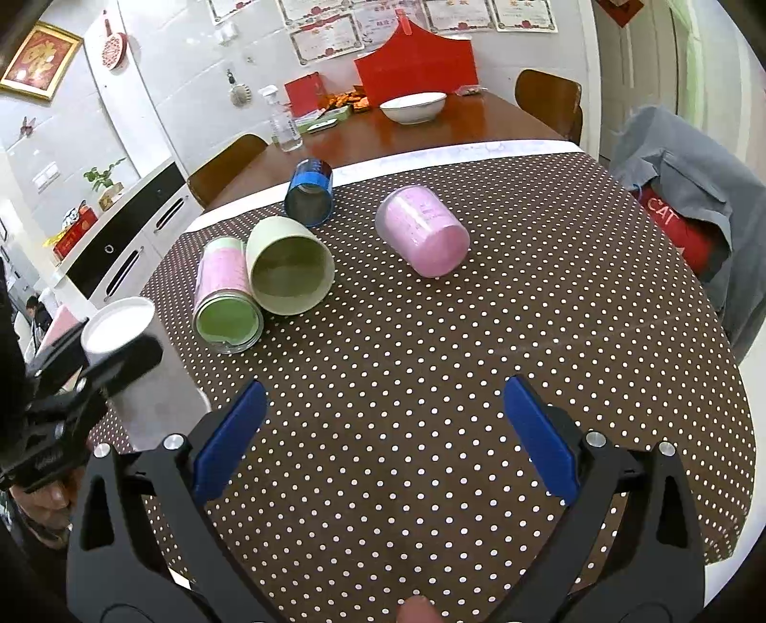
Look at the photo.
Leaving out the nearer of the white cup @ column 163, row 403 and the pink cup @ column 413, row 221 to the camera, is the white cup @ column 163, row 403 the one left?
Options: yes | no
no
If you removed whichever of the pink cup @ column 413, row 221 or the white cup @ column 163, row 403 is further right in the image, which would remain?
Options: the pink cup | the white cup
the white cup
Sorting items by how far they are from the camera, farthest first, does the white cup @ column 163, row 403 come after the pink cup @ column 413, row 221?
Options: no | yes
yes
Someone named the side of the white cup @ column 163, row 403 that the pink cup @ column 413, row 221 is on and got it right. Which side did they name, left or right?
Options: right | left
right
